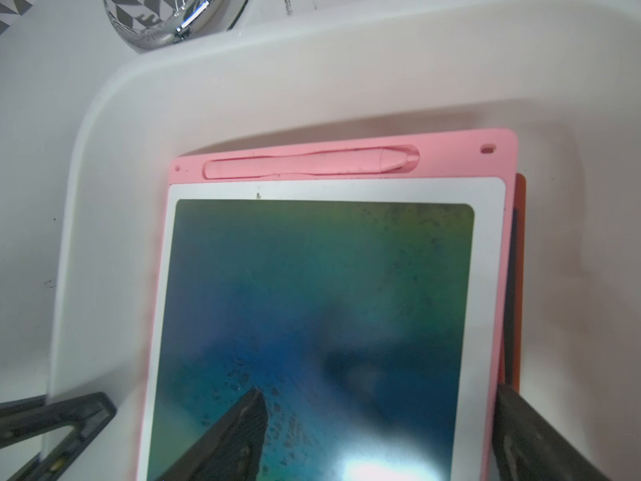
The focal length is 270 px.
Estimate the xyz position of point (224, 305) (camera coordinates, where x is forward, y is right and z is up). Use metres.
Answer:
(0.135, -0.045, -0.029)

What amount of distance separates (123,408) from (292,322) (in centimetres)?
12.0

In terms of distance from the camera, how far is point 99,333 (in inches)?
5.96

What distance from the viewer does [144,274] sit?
164 mm

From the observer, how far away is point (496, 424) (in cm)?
7.1

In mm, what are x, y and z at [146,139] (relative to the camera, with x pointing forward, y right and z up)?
(151, -91, 49)

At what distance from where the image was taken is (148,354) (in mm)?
165

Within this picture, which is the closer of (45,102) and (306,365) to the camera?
(306,365)

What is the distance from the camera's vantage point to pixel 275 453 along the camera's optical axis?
10.4 centimetres

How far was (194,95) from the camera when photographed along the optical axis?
0.14m

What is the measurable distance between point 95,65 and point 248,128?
24.3cm

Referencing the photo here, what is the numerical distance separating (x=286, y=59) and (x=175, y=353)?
14.2 centimetres

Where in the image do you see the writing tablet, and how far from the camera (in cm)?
(321, 292), 10.5 cm

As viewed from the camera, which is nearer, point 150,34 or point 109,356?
point 109,356

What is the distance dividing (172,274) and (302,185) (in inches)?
3.55

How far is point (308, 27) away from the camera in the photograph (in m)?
0.10

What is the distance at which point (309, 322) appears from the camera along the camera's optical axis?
4.17 inches

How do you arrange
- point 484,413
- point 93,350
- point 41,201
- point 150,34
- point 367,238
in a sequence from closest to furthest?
point 484,413 < point 367,238 < point 93,350 < point 150,34 < point 41,201
